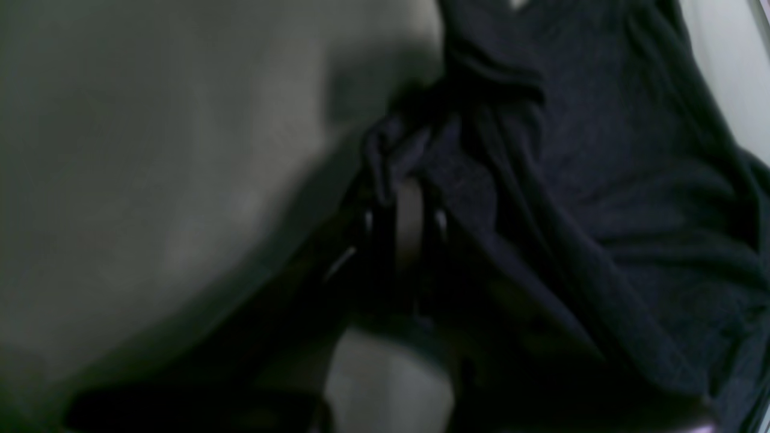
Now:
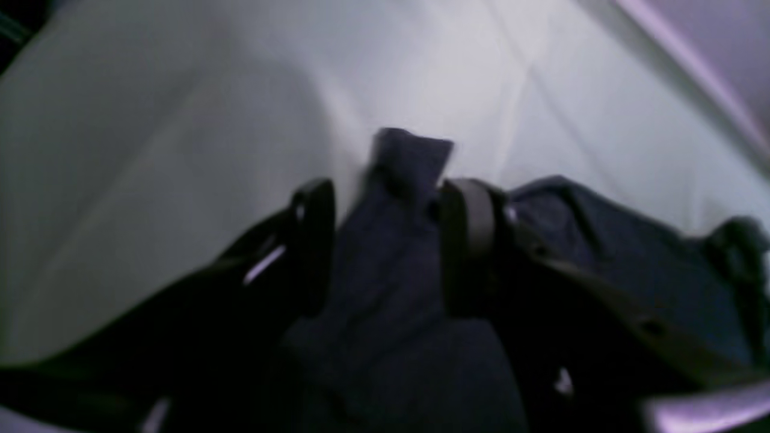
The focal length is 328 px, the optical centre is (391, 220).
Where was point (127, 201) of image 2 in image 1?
out of view
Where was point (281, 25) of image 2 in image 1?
out of view
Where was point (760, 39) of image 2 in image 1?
out of view
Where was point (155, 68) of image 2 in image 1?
out of view
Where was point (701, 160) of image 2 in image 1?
out of view
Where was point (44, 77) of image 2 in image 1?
out of view
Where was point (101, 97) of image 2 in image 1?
out of view
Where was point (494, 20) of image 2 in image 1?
out of view
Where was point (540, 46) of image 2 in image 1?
out of view
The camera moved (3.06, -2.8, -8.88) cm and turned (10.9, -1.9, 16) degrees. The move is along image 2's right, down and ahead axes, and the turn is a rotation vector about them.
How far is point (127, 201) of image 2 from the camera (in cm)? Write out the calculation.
Match in image 1: out of view, so can't triangulate
Depth ≈ 19.6 cm
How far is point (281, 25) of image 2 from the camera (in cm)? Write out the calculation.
Match in image 1: out of view, so can't triangulate
Depth ≈ 26.6 cm
